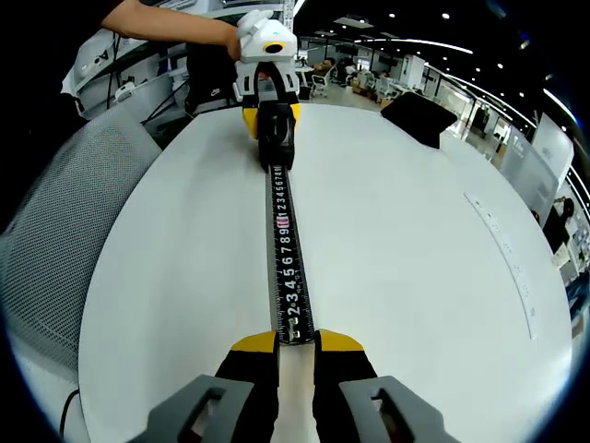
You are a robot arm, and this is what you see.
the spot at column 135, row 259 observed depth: 16.0 centimetres
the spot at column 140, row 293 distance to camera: 13.8 centimetres
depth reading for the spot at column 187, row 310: 13.6 centimetres
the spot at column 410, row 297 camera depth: 15.0 centimetres
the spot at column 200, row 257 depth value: 17.1 centimetres
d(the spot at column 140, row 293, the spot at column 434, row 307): 28.4 centimetres
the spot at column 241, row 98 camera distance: 24.6 centimetres
